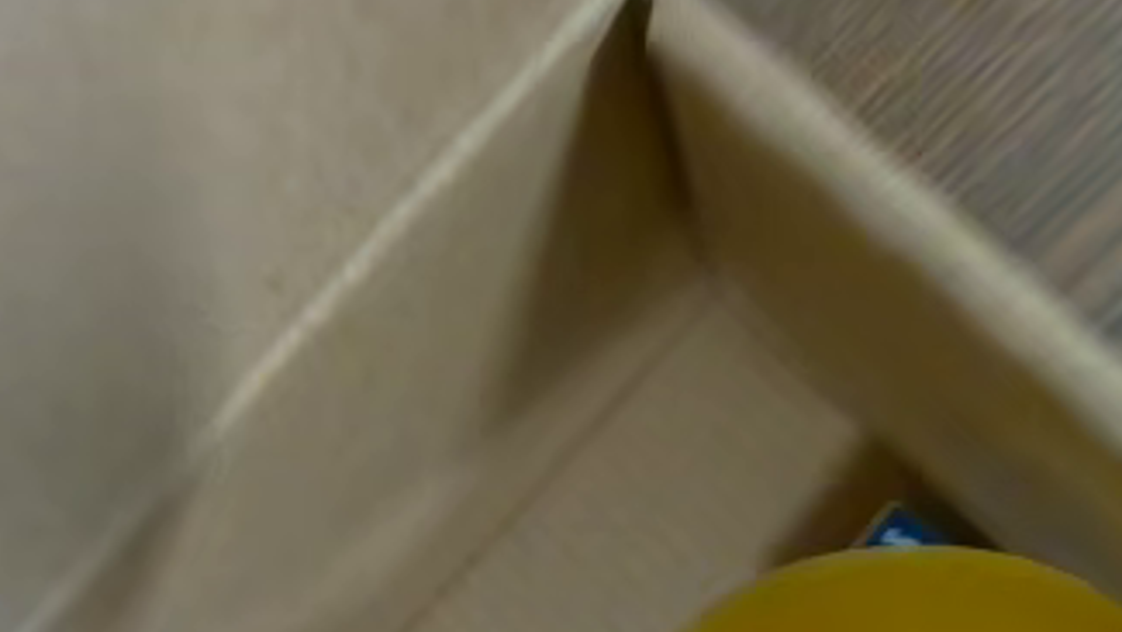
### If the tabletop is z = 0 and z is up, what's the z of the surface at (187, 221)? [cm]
About 10 cm.

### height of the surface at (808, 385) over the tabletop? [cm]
About 0 cm.

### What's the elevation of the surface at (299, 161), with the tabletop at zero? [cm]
About 10 cm.

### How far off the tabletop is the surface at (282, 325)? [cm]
About 10 cm.

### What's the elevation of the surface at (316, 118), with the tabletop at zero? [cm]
About 10 cm.

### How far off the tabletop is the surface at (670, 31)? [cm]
About 10 cm.

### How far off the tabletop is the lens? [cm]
About 17 cm.

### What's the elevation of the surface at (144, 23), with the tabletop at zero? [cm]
About 10 cm.

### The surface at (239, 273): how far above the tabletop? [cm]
About 10 cm.

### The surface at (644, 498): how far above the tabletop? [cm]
About 0 cm.

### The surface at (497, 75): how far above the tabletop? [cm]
About 10 cm.

